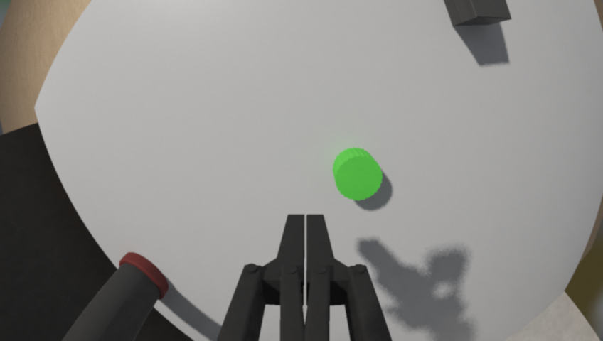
Query: Estimate the distance between the camera and the cap @ (x=356, y=174). Give it in millimetres. Roughly is fine.
Result: 167
Query: Estimate the distance between the camera and the spot at (x=286, y=54). Give it in millimetres. Roughly is fine.
Result: 161
Query: Estimate the distance between the camera and the spot at (x=483, y=111). Give it in millimetres. Roughly is fine.
Result: 165
Query: Estimate the distance between the camera and the spot at (x=170, y=144). Give it in millimetres. Roughly is fine.
Result: 192
